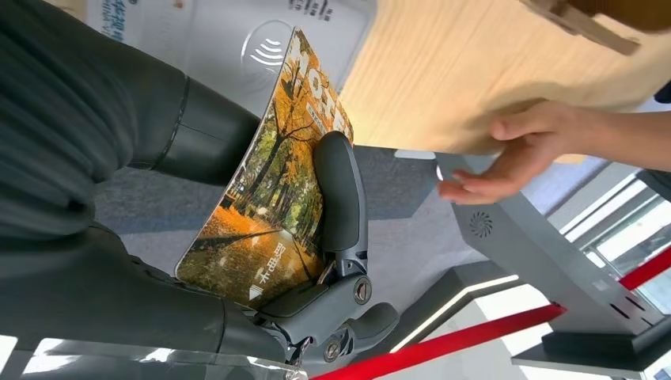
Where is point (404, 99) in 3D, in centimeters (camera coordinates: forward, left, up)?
(24.8, -5.1, 6.9)

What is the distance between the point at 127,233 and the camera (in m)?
1.247

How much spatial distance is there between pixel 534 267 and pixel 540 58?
826 mm

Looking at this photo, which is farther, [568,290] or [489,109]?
[568,290]

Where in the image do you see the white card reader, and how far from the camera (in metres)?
(238,40), 0.155 metres

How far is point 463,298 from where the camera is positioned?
2.594m

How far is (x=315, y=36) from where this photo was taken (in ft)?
0.532

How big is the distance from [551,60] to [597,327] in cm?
82.3

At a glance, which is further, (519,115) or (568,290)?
(568,290)

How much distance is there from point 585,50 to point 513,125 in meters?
0.081

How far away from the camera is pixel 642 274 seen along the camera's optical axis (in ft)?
3.319

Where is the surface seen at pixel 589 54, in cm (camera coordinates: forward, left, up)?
(28.8, -21.7, 12.0)

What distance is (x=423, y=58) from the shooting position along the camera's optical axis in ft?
0.744

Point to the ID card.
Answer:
(272, 191)

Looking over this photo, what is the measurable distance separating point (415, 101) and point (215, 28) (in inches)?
6.09

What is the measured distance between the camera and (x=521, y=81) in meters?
0.284

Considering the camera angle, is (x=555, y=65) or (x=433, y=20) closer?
(x=433, y=20)

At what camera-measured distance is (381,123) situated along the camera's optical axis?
0.257 m

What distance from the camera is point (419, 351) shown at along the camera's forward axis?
2.449 feet
